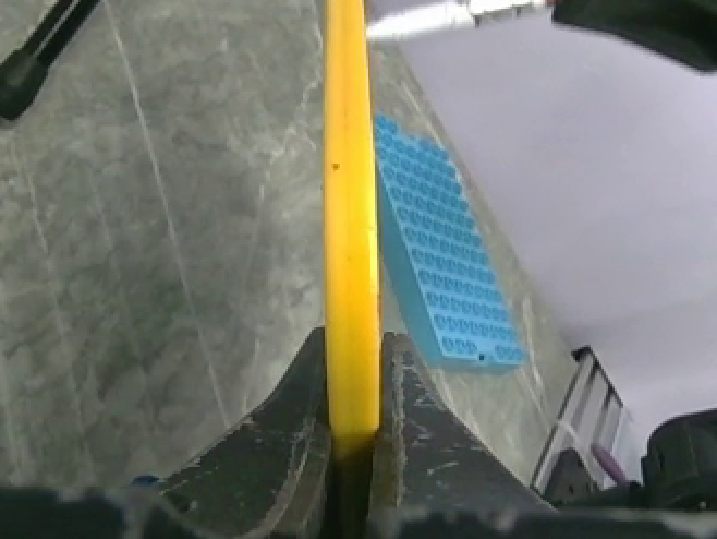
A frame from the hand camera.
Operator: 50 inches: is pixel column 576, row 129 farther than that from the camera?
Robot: No
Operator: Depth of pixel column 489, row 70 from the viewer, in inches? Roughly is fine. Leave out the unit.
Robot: 31
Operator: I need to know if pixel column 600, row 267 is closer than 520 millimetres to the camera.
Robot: No
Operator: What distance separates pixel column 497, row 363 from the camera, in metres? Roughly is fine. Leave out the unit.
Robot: 0.60
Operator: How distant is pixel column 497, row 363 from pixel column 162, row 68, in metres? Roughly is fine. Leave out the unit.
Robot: 0.30
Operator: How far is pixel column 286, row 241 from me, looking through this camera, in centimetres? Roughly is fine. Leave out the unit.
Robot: 48
